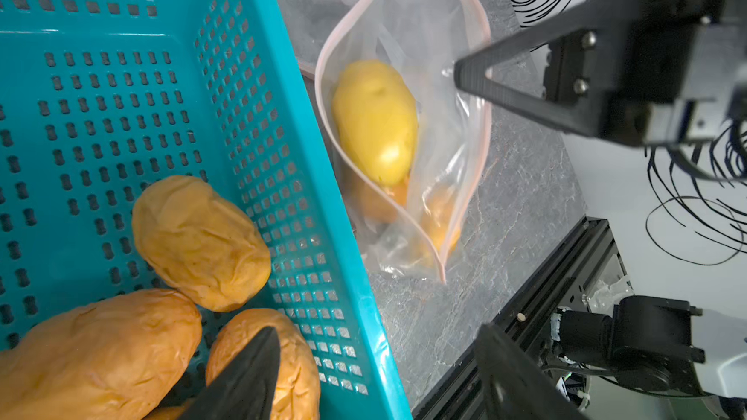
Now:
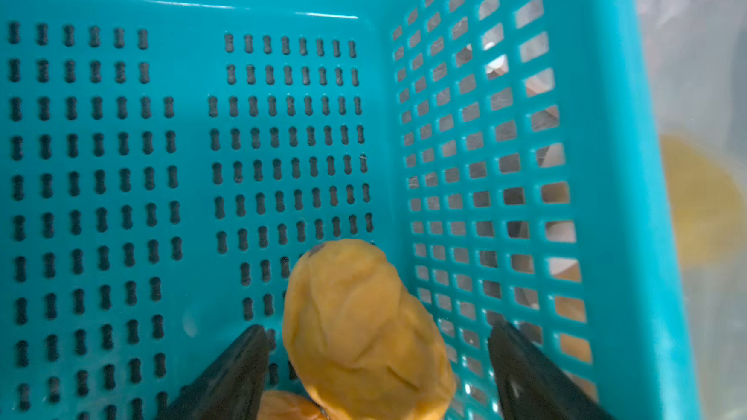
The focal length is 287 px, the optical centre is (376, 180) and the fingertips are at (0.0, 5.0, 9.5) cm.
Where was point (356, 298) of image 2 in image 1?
[174, 197]
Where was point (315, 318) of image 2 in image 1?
[152, 217]
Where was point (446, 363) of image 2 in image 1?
[251, 229]
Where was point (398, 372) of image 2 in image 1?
[210, 231]
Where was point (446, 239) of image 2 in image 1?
[261, 175]
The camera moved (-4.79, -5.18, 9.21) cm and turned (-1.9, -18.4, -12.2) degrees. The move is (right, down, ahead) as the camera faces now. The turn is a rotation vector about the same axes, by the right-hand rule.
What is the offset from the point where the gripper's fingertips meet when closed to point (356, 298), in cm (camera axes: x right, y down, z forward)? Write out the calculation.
Same point in image 1: (174, 197)
Lens distortion: small
Without the rotation = (174, 197) rotated by (1.9, 18.4, 12.2) degrees = (291, 158)
Parallax in y = 158 - 298 = -140 px
Pixels from centre = 158 - 180 = -22 px
Depth = (focal length × move down - pixels from centre × move ahead) / parallax = (287 × (-5.18) - (-22) × 9.21) / (-140) = (-1486.66 - (-202.62)) / (-140) = -1284.04 / (-140) = 9.2 cm
Right of the camera ≈ -0.7 cm
Down from the camera ≈ 3.5 cm
Offset = (right, down, depth) - fingertips = (-0.7, 3.5, 9.2) - (0.0, 5.0, 9.5) = (-0.7, -1.5, -0.3) cm
Would the fingertips close on that exact spot? maybe
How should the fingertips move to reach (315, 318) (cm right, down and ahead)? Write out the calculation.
Same point in image 1: (152, 217)
Lens distortion: small
Without the rotation = (152, 217) rotated by (1.9, 18.4, 12.2) degrees = (272, 171)
Parallax in y = 171 - 318 = -147 px
Pixels from centre = 171 - 180 = -9 px
Depth = (focal length × move down - pixels from centre × move ahead) / parallax = (287 × (-5.18) - (-9) × 9.21) / (-147) = (-1486.66 - (-82.89)) / (-147) = -1403.77 / (-147) = 9.5 cm
Right of the camera ≈ -2.0 cm
Down from the camera ≈ 4.3 cm
Offset = (right, down, depth) - fingertips = (-2.0, 4.3, 9.5) - (0.0, 5.0, 9.5) = (-2.0, -0.7, 0.0) cm
Would the fingertips close on that exact spot? maybe
